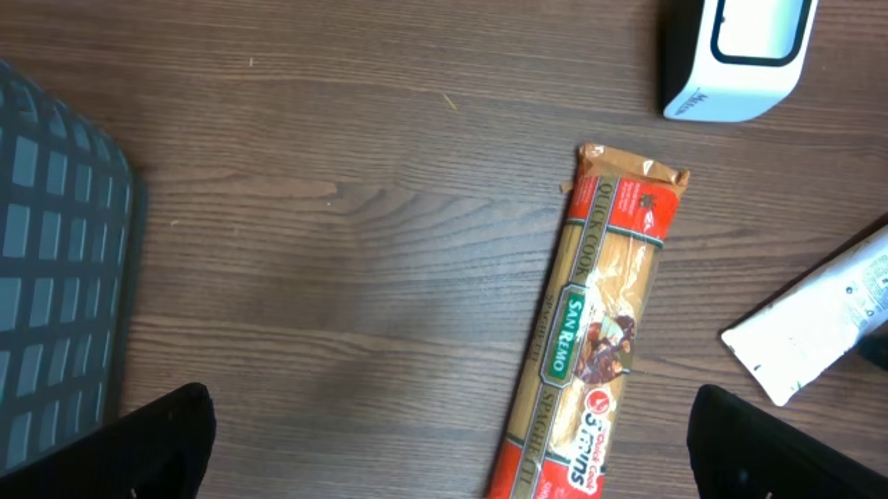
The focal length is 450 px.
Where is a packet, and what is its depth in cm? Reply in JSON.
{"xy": [627, 187], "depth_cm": 35.9}
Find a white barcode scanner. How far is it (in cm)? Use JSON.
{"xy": [731, 40], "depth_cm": 34.5}
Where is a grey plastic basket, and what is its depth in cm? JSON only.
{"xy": [70, 187], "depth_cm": 27.2}
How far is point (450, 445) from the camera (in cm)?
37.1
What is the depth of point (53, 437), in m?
0.280
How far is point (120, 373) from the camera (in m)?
0.356
